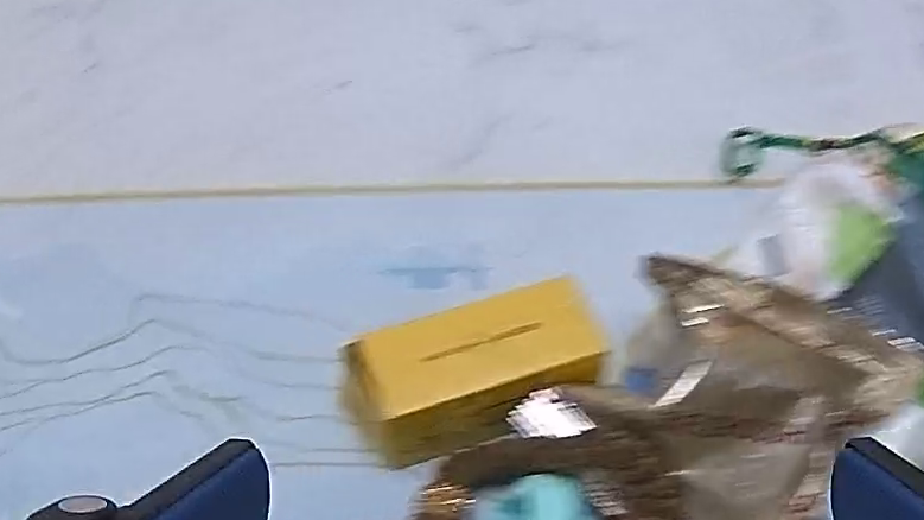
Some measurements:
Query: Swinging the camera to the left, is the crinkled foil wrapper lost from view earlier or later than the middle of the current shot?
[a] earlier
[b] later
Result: a
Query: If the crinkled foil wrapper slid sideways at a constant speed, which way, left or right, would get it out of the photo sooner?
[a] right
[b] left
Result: a
